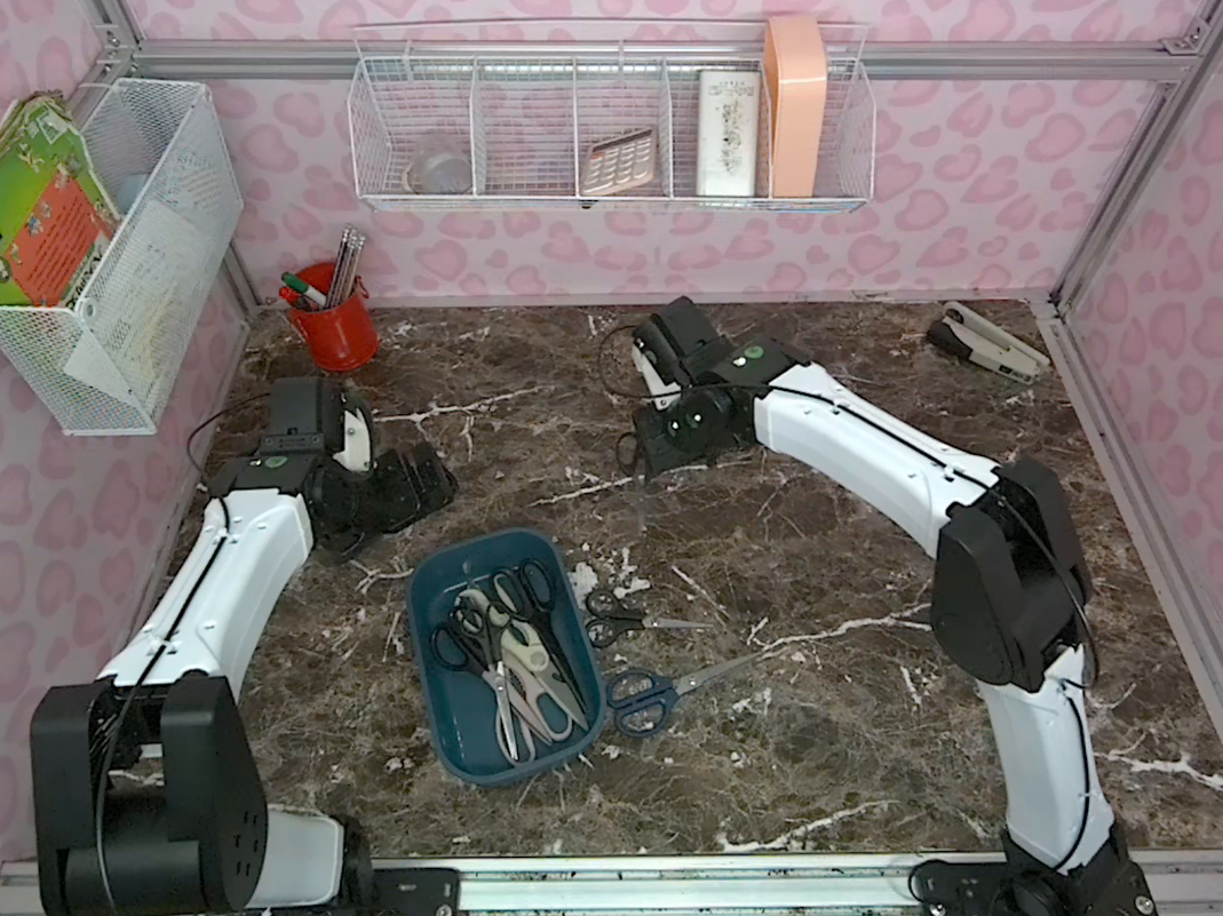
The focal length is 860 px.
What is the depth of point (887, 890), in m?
0.78
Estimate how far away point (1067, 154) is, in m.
1.10
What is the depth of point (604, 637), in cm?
91.7
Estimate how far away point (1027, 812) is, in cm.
63.7
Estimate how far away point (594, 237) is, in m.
1.20
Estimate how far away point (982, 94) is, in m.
1.03
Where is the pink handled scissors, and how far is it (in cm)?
(549, 715), 85.7 cm
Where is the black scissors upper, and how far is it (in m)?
(526, 590), 0.929 m
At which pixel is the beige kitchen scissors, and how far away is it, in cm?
(513, 634), 90.0 cm
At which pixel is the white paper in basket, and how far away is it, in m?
(149, 270), 0.874 m
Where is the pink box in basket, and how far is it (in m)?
(796, 49), 0.832 m
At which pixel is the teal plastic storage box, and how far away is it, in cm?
(444, 564), 91.4 cm
